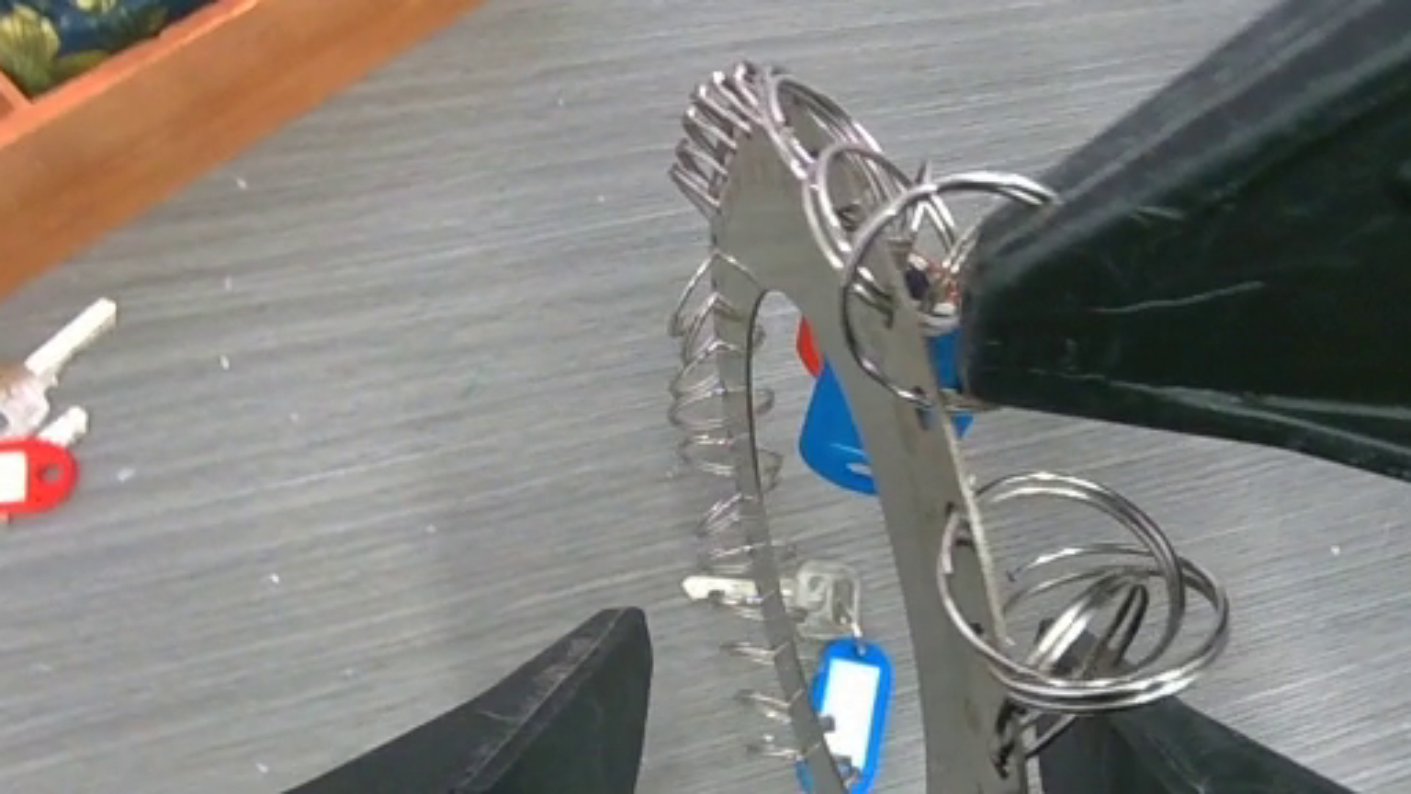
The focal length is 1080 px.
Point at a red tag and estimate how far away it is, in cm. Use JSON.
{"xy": [20, 478], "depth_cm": 30.2}
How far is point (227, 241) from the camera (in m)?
0.34
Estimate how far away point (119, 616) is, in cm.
29.8
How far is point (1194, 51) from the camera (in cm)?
41.9
